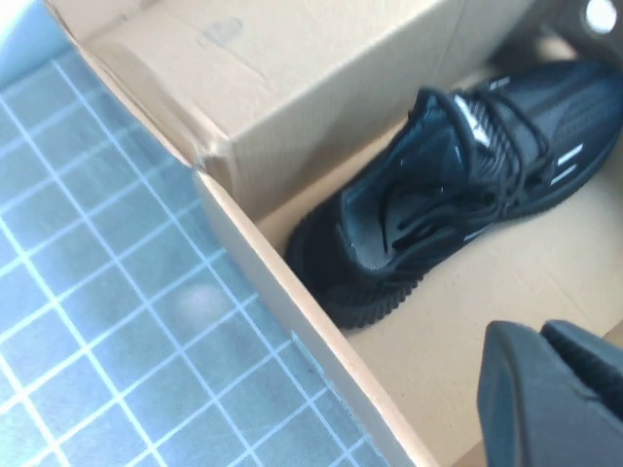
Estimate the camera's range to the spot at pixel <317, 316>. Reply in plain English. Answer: Maybe 0.253 m.
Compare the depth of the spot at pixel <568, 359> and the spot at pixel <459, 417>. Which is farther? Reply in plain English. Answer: The spot at pixel <459, 417>, by depth.
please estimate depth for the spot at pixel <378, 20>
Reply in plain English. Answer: I'd say 0.313 m.
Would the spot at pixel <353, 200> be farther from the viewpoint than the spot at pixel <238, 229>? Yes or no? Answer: yes
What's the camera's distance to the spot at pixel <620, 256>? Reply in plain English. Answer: I'd estimate 0.415 m.
